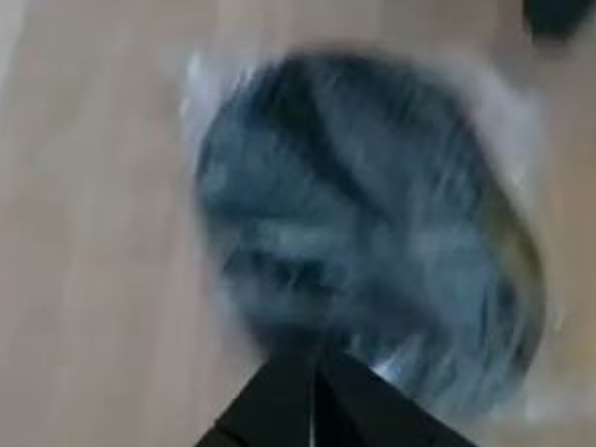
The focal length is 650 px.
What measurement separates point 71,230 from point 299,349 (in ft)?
0.191

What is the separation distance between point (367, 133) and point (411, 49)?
3.5 cm

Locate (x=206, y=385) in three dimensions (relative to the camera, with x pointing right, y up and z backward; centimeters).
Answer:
(-2.0, -3.5, -14.0)

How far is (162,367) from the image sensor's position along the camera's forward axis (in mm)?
139

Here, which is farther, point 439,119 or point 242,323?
point 439,119

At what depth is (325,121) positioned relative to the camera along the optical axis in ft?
0.528

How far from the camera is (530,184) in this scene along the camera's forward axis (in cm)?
17.3

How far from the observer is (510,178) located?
0.173 m

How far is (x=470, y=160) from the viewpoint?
0.162 m

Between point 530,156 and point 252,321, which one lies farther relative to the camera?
point 530,156

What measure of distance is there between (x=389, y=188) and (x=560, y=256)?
48mm

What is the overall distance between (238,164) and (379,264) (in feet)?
0.132

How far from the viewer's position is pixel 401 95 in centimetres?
16.7

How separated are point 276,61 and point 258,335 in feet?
0.237

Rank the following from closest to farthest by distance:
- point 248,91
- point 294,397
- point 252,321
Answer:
point 294,397 → point 252,321 → point 248,91

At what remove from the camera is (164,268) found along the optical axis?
147mm

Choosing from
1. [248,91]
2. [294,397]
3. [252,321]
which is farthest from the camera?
[248,91]

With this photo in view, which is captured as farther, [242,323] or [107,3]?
[107,3]

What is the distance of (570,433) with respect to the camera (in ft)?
0.498

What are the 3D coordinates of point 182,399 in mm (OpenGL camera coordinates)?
(-25, -38, -138)

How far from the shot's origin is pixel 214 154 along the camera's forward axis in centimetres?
15.5

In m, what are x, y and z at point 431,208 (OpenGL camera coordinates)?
(0.031, 0.003, -0.155)
